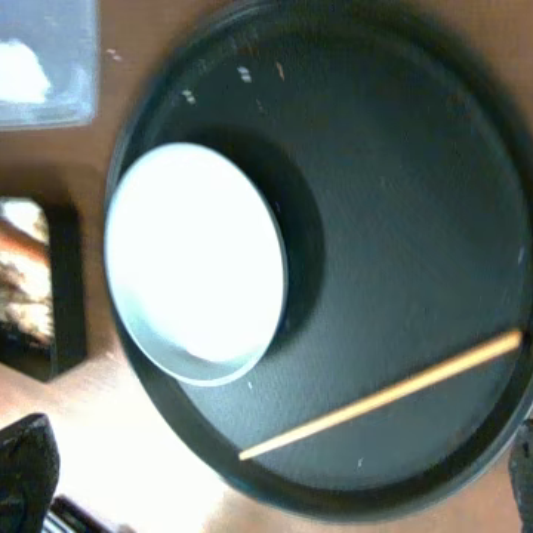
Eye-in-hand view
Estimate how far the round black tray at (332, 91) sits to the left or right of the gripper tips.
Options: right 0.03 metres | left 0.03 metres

right 0.03 metres

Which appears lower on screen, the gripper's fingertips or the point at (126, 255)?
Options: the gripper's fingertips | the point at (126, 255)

the gripper's fingertips

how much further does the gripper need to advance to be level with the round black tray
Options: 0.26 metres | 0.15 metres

0.26 metres

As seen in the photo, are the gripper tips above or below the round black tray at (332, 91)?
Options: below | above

below

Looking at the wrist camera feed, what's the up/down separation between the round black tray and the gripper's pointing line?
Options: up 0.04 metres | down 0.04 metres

up 0.04 metres

